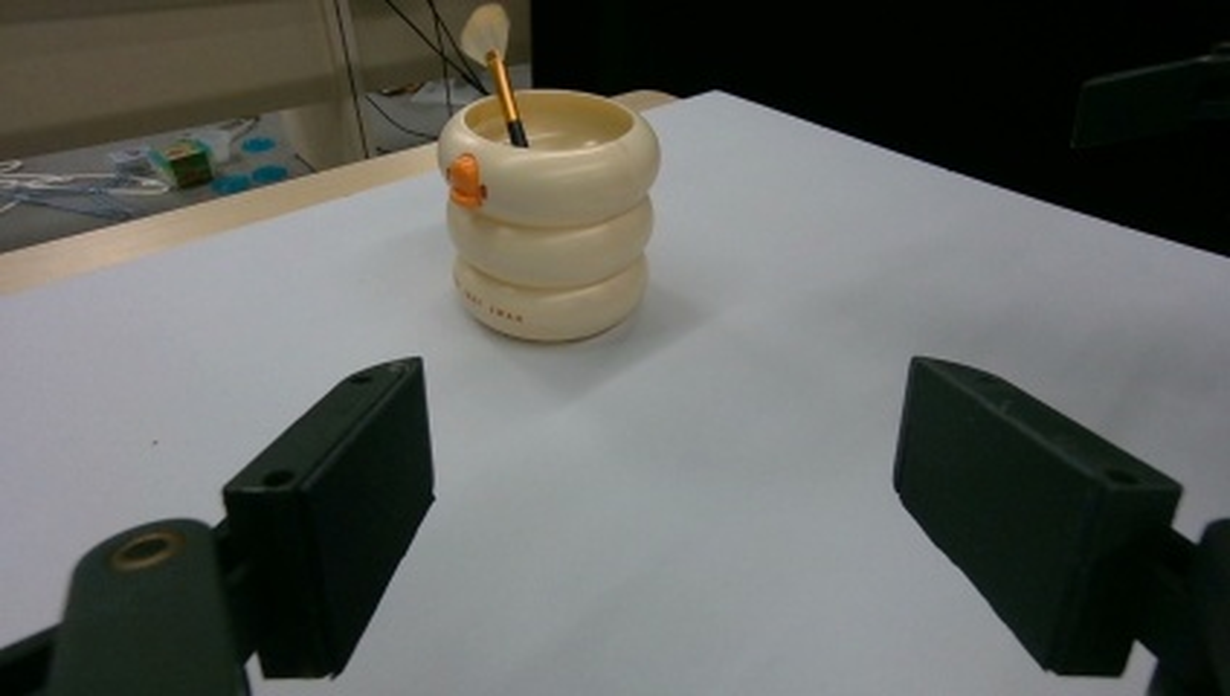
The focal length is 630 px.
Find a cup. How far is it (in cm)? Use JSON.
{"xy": [549, 198], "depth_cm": 26.2}
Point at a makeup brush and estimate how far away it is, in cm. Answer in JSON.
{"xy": [485, 33], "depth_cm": 30.0}
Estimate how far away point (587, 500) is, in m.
0.241
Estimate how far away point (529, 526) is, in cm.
23.0
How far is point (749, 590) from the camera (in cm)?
21.6
